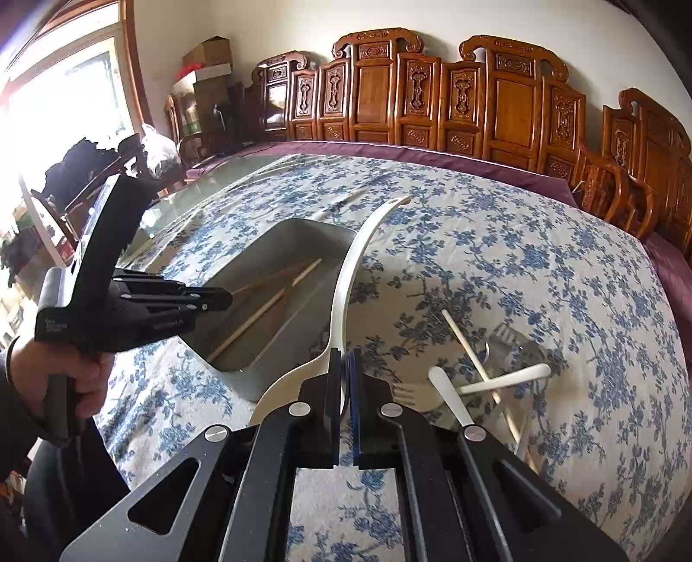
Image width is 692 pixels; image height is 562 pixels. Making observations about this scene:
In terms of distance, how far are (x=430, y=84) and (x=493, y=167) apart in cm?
51.2

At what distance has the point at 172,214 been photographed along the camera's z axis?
580 mm

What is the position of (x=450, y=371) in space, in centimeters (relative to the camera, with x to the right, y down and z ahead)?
(9.5, 7.2, 22.1)

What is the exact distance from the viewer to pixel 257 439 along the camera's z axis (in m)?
0.06

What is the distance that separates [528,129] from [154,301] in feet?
4.37

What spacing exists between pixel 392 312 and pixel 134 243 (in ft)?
2.08

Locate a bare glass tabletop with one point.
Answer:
(208, 182)

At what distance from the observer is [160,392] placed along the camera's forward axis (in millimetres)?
224

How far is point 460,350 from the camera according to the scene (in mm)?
234

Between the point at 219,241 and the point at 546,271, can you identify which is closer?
the point at 546,271

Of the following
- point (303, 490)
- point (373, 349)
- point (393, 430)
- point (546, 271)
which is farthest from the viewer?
point (546, 271)

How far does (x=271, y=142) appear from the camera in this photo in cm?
153.3

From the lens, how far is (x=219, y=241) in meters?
0.43

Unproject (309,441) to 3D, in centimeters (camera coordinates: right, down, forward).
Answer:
(-1.0, 4.4, 6.9)

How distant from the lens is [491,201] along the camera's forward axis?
44.2cm

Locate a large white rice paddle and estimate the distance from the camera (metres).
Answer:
[346,277], 0.133 metres

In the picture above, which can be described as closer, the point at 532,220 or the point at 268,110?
the point at 532,220

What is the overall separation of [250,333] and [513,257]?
35.8 centimetres

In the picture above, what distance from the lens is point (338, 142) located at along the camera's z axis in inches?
50.30
